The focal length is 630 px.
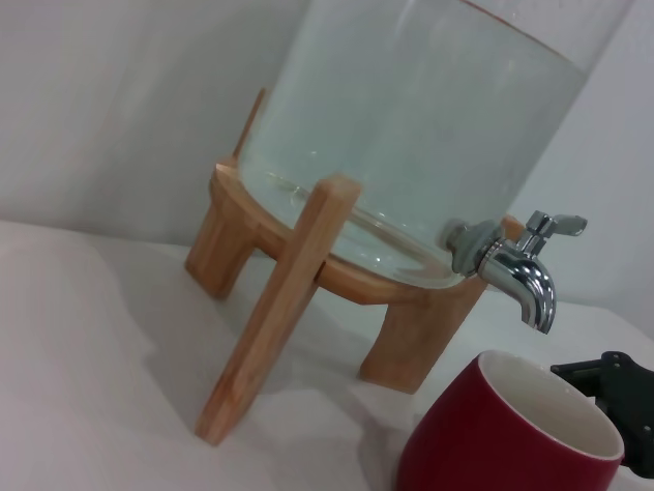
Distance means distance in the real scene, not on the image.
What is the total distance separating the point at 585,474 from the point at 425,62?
7.17 inches

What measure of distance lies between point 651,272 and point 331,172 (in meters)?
0.696

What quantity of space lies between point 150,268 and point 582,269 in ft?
1.804

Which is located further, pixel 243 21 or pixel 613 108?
pixel 613 108

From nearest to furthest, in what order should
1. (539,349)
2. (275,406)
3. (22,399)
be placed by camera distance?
(22,399) < (275,406) < (539,349)

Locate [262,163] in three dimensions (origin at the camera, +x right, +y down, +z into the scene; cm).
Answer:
(-3.3, -4.2, 32.0)

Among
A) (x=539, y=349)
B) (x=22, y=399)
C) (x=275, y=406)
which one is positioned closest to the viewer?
(x=22, y=399)

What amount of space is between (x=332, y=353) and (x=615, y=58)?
15.54 inches

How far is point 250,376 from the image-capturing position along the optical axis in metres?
0.274

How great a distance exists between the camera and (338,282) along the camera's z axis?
0.918 ft

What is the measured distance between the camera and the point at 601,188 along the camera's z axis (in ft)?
2.257

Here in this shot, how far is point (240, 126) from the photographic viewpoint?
433 millimetres

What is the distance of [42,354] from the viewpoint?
28.7cm

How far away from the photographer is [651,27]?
1.922 feet

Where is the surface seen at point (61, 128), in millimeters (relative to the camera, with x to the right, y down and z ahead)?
(-157, -69, 375)

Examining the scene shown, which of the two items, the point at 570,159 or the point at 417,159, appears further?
the point at 570,159

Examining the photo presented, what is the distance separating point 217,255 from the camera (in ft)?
1.314

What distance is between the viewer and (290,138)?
30.8 cm

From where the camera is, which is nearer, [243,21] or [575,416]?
[575,416]

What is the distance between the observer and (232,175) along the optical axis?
0.323 metres

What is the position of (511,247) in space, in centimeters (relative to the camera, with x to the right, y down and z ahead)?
(8.9, 0.1, 30.5)

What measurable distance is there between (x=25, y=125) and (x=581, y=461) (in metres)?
0.334

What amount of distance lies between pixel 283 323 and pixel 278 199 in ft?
0.234
